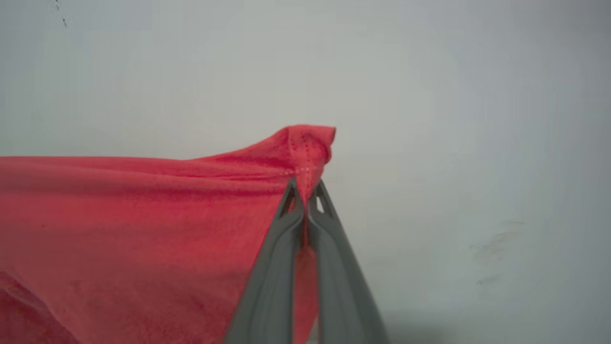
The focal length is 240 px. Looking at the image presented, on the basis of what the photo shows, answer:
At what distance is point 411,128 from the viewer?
0.423 meters

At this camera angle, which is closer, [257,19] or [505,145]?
[257,19]

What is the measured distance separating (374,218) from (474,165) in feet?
0.703

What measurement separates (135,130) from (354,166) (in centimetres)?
39.8

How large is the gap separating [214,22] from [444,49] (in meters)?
0.373

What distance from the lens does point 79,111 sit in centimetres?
35.9

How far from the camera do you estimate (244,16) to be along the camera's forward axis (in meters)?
0.357

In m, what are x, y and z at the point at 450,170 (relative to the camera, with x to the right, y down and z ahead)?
(0.278, 0.003, 0.439)

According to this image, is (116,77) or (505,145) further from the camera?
(505,145)

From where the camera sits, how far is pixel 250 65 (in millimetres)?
383

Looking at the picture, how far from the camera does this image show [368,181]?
18.19 inches

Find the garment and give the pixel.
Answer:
(142,214)

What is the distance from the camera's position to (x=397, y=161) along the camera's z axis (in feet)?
1.456

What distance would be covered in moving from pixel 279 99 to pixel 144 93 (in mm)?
220

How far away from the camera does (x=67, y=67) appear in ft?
1.181

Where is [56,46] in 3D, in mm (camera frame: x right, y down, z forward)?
(-416, -204, 363)

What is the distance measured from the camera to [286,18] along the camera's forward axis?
359 mm
